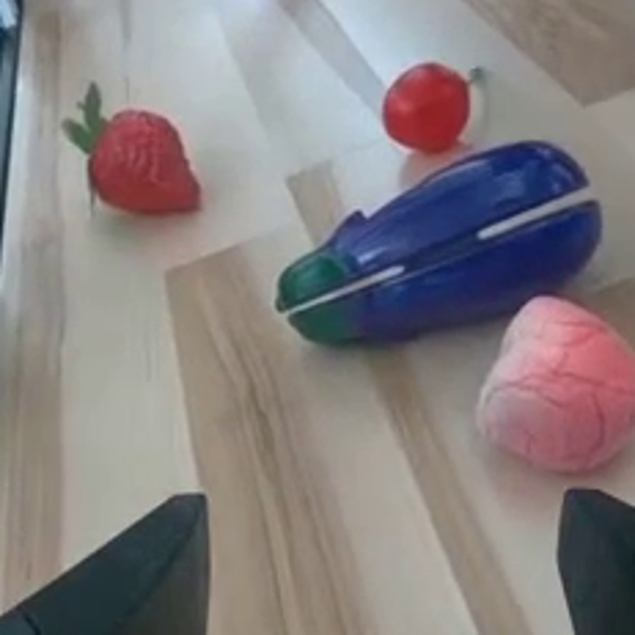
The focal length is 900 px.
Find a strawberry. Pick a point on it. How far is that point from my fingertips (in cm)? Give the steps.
Where the fingertips would meet: pixel (390, 523), depth ≈ 10.9 cm
Strawberry: pixel (138, 163), depth ≈ 27.2 cm
Forward = object depth − fingertip depth = 27.2 − 10.9 = 16.3 cm
Right of the fingertips ≈ -6.1 cm
Down from the fingertips ≈ -8.2 cm
Distance = √(forward² + right² + down²) = √(16.3² + (-6.1)² + (-8.2)²) = 19.2 cm
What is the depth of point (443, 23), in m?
0.323
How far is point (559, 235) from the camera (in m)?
0.188
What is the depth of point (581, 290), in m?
0.202
